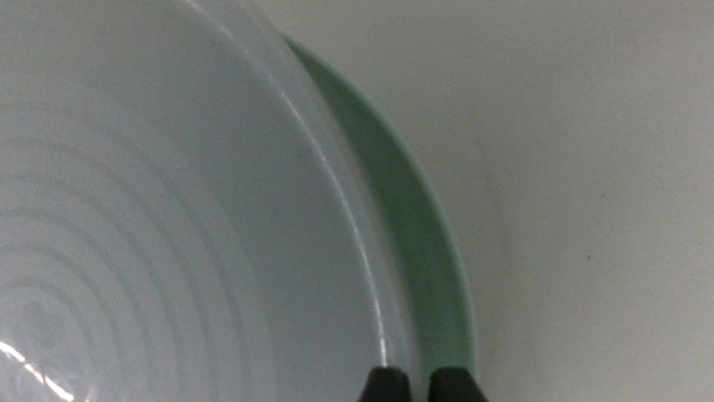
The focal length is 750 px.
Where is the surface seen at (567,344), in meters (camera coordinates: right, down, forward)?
(0.053, 0.036, 0.189)

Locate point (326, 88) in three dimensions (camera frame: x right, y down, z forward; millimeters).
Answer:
(-8, -31, 207)

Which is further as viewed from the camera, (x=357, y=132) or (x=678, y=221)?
(x=357, y=132)

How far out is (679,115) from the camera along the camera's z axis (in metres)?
0.182

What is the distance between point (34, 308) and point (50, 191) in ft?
0.080

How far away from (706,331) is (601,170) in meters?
0.046

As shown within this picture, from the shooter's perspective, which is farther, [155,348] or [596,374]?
[596,374]

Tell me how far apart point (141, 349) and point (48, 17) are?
6.6 cm

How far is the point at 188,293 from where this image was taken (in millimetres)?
145

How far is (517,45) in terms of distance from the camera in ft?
0.638

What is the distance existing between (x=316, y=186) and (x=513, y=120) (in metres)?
0.077

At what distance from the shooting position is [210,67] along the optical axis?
0.463 feet

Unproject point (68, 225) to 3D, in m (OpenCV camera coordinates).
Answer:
(-0.057, 0.005, 0.151)

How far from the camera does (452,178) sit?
0.200 m

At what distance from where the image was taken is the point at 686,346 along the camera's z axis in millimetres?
181

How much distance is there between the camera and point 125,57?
14.4cm

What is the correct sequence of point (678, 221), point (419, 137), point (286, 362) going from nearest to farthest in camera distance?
point (286, 362) → point (678, 221) → point (419, 137)

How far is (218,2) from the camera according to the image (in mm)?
197

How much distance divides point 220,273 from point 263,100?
3.3 centimetres

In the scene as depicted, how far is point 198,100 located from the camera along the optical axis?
14.1 cm

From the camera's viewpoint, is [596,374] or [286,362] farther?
[596,374]

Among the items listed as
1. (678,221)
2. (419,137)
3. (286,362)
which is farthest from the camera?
(419,137)

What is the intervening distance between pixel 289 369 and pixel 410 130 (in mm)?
85
